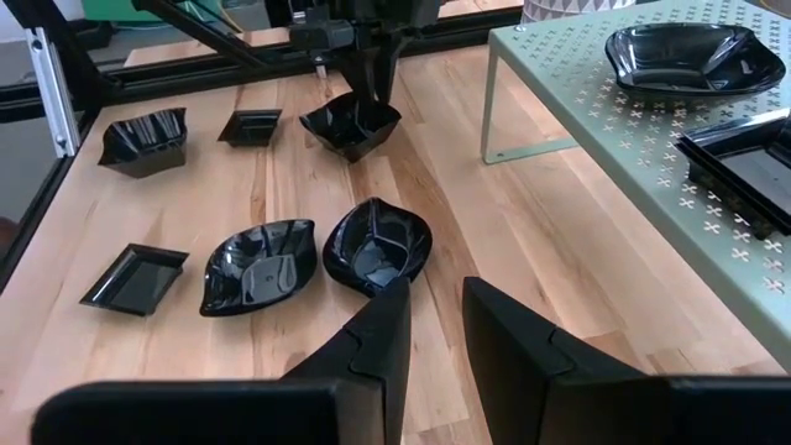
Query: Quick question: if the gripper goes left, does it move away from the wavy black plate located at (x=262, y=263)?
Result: No
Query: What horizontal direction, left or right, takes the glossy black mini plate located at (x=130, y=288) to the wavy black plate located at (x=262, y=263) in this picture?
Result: Right
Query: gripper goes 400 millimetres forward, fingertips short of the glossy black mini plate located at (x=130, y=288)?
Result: No
